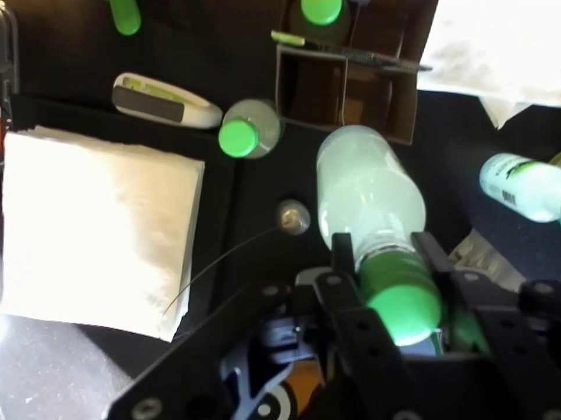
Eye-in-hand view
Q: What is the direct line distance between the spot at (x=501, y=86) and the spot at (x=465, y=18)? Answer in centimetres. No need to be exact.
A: approx 8 centimetres
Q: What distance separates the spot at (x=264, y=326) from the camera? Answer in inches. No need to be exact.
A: I'd say 4 inches.
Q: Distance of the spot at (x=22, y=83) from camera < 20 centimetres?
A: no
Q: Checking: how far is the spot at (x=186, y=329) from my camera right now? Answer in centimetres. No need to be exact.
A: Roughly 47 centimetres.
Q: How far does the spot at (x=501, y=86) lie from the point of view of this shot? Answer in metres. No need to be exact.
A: Depth: 0.42 metres.
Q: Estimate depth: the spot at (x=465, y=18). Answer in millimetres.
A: Depth: 408 millimetres.
